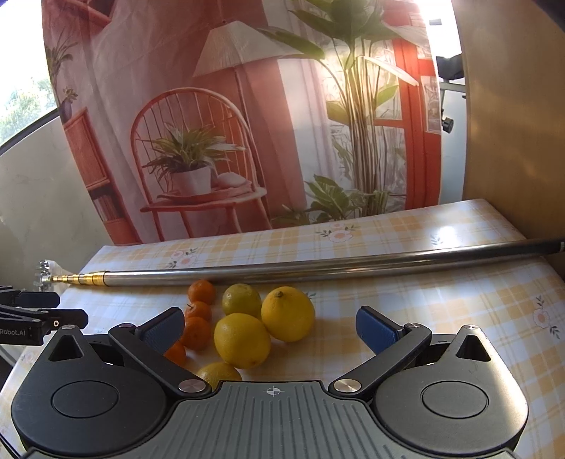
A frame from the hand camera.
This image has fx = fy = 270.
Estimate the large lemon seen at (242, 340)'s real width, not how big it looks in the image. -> 5.7 cm
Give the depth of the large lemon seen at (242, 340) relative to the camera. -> 23.7 cm
